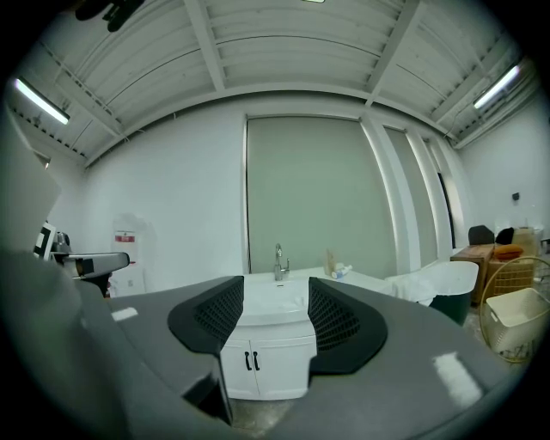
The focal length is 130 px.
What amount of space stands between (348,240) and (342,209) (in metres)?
0.299

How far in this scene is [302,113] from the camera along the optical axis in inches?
53.39

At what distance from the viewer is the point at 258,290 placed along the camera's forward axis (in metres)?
0.749

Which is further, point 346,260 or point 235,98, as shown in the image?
point 235,98

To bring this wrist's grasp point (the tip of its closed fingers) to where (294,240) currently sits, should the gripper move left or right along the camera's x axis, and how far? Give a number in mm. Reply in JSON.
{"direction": "right", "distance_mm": 166}

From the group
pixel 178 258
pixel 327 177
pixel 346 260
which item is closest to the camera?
pixel 178 258

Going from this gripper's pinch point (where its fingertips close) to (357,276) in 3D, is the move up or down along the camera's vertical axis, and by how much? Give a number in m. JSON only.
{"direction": "down", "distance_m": 0.351}

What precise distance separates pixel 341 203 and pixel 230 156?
44.42 inches

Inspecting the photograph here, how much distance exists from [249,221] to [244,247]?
250 mm

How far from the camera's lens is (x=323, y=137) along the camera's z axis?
1.328 m

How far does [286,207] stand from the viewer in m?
1.165

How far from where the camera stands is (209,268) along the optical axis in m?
0.899

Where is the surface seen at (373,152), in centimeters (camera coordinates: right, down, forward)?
(121.0, -78.1, 129.8)

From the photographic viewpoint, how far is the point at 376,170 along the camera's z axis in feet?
4.117

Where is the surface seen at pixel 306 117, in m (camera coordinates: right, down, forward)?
(0.383, -1.239, 1.390)

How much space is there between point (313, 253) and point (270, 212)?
20.77 inches

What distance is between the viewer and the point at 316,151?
4.213 ft

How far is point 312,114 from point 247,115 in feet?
2.676

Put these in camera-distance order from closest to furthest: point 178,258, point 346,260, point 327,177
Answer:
point 178,258 < point 346,260 < point 327,177

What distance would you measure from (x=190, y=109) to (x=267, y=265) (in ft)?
7.041

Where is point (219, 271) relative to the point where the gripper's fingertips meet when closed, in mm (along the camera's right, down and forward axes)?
(-423, 373, 791)

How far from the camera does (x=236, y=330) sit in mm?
417

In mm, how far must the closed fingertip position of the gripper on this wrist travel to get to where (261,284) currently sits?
808

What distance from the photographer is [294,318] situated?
1.396 ft

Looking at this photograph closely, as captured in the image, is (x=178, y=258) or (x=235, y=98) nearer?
(x=178, y=258)

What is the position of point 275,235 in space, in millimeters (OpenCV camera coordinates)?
(-6, 172, 1118)

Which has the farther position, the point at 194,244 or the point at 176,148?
the point at 176,148
